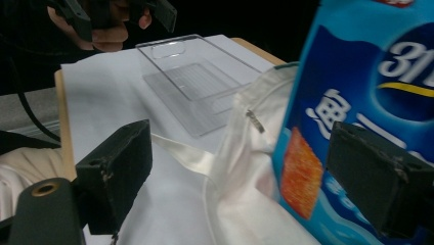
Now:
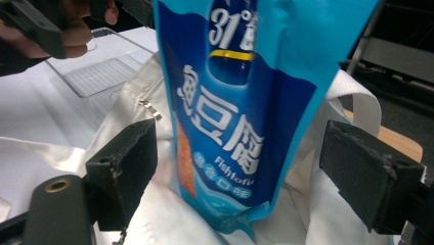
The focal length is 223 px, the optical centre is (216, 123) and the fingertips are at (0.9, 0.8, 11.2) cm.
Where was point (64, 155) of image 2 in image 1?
[197, 157]
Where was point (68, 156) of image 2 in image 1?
[200, 158]
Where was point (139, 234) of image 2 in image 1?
out of view
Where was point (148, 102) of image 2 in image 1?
[254, 114]
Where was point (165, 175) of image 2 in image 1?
[268, 189]
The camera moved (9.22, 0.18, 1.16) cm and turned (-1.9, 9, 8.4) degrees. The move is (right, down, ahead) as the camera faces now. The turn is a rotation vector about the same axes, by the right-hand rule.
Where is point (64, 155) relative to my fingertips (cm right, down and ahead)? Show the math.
Match in image 1: (197, 157)
Lens distortion: small
Corrected for the turn = (197, 157) rotated by (1.9, -9, -8.4) degrees = (166, 155)
Disparity in x = 166 − 64 = 102 px
Pixels from centre = 166 − 216 = -50 px
Depth = (focal length × move right − pixels from centre × move ahead) / disparity = (223 × 9.22 − (-50) × 1.16) / 102 = (2056.06 − (-58)) / 102 = 2114.06 / 102 = 20.7 cm
Right of the camera ≈ -14.2 cm
Down from the camera ≈ 3.1 cm
Offset = (right, down, depth) − fingertips = (-14.2, 3.1, 20.7) − (0.9, 0.8, 11.2) = (-15.1, 2.3, 9.5) cm
Would closing now pinch that exact spot? no
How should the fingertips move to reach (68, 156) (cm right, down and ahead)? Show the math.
Match in image 1: (200, 158)
Lens distortion: small
Corrected for the turn = (200, 158) rotated by (1.9, -9, -8.4) degrees = (169, 156)
Disparity in x = 169 − 68 = 101 px
Pixels from centre = 169 − 216 = -47 px
Depth = (focal length × move right − pixels from centre × move ahead) / disparity = (223 × 9.22 − (-47) × 1.16) / 101 = (2056.06 − (-54.52)) / 101 = 2110.58 / 101 = 20.9 cm
Right of the camera ≈ -14.0 cm
Down from the camera ≈ 3.2 cm
Offset = (right, down, depth) − fingertips = (-14.0, 3.2, 20.9) − (0.9, 0.8, 11.2) = (-14.9, 2.4, 9.7) cm
Would closing now pinch that exact spot? no
